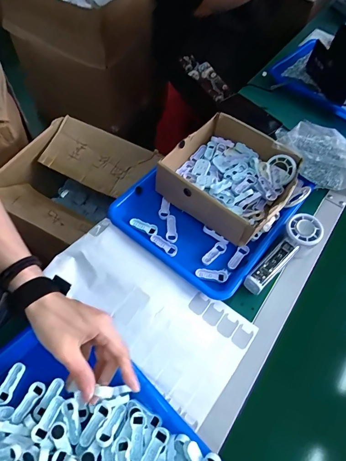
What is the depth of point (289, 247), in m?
0.48
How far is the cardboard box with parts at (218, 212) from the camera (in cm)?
57.1
